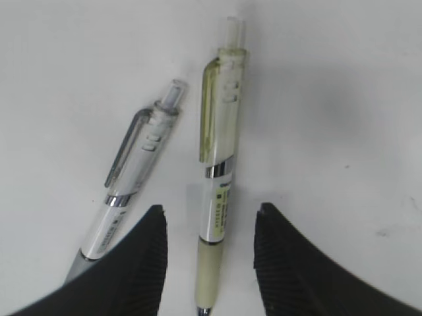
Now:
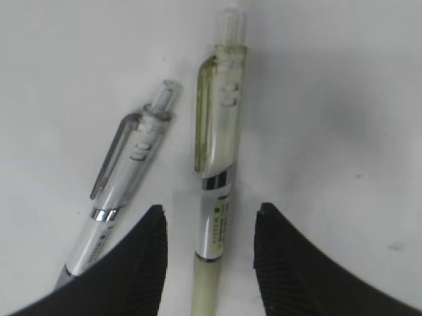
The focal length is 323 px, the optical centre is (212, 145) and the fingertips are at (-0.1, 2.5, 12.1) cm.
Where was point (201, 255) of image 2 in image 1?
[204, 239]
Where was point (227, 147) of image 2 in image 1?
[228, 139]
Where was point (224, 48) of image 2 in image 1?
[226, 51]
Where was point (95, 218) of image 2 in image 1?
[109, 204]
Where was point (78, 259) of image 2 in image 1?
[92, 242]
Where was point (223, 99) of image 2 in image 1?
[225, 95]
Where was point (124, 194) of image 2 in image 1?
[136, 182]
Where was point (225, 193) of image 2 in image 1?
[226, 181]
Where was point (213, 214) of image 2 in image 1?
[216, 200]
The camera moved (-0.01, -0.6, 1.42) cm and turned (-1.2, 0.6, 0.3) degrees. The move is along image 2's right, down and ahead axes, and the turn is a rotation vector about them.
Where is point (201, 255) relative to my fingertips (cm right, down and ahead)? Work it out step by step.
Match in image 1: (204, 239)
Lens distortion: small
With the camera's turn undone = (204, 239) rotated by (1.2, -0.6, -0.3) degrees = (201, 232)
Disparity in y = 232 - 255 = -23 px
Pixels from centre = 232 - 145 = 87 px
Depth = (focal length × move down - pixels from centre × move ahead) / disparity = (323 × (-0.6) - 87 × 1.42) / (-23) = (-193.8 - 123.54) / (-23) = -317.34 / (-23) = 13.8 cm
Right of the camera = (x - centre x) × depth / focal length = (201 - 212) × 13.8 / 323 = -0.5 cm
Down from the camera = (y - centre y) × depth / focal length = (255 - 145) × 13.8 / 323 = 4.7 cm
From the fingertips = (right, down, depth) - fingertips = (-0.5, 4.7, 13.8) - (-0.1, 2.5, 12.1) = (-0.4, 2.2, 1.7) cm
Is that point where the fingertips would close? no
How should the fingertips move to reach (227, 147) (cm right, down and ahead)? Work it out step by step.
Match in image 1: (228, 139)
Lens distortion: small
With the camera's turn undone = (228, 139) rotated by (1.2, -0.6, -0.3) degrees = (225, 132)
Disparity in y = 132 - 147 = -15 px
Pixels from centre = 132 - 145 = -13 px
Depth = (focal length × move down - pixels from centre × move ahead) / disparity = (323 × (-0.6) - (-13) × 1.42) / (-15) = (-193.8 - (-18.46)) / (-15) = -175.34 / (-15) = 11.7 cm
Right of the camera = (x - centre x) × depth / focal length = (227 - 212) × 11.7 / 323 = 0.5 cm
Down from the camera = (y - centre y) × depth / focal length = (147 - 145) × 11.7 / 323 = 0.1 cm
From the fingertips = (right, down, depth) - fingertips = (0.5, 0.1, 11.7) - (-0.1, 2.5, 12.1) = (0.6, -2.4, -0.4) cm
Is that point where the fingertips would close? no
